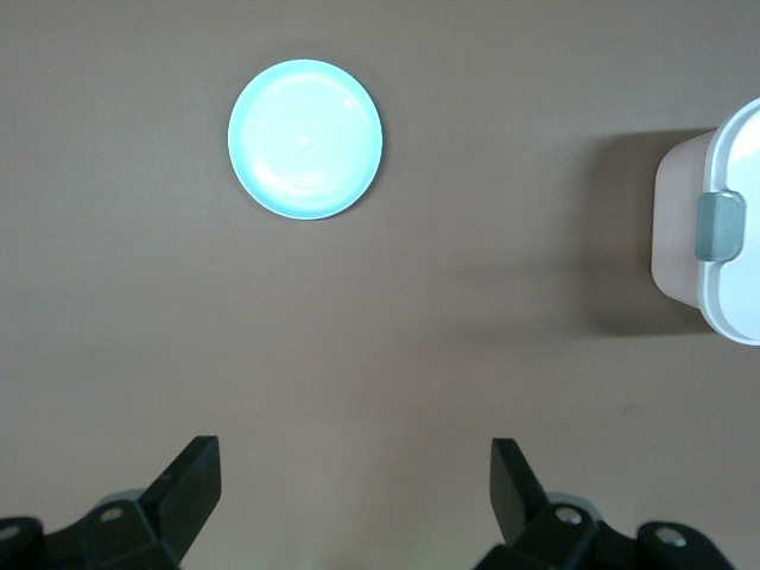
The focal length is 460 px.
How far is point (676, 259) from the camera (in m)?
0.515
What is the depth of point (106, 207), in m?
0.580
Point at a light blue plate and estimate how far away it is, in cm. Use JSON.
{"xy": [304, 135], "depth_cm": 55.8}
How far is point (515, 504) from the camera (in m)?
0.121
